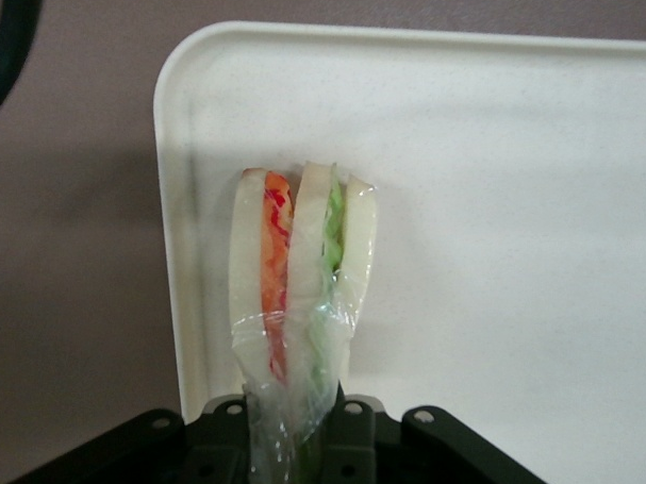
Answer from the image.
distance camera to the sandwich @ column 300, row 287:
134 mm
deeper object, the point at column 45, row 278 vs the point at column 336, row 223:
The point at column 45, row 278
measured depth of the point at column 86, row 96:
170 mm
depth to the point at column 500, row 223:
187 mm
camera depth of the point at column 513, row 152:
177 mm
distance the point at column 336, row 223 to the sandwich @ column 300, row 287:
32 mm
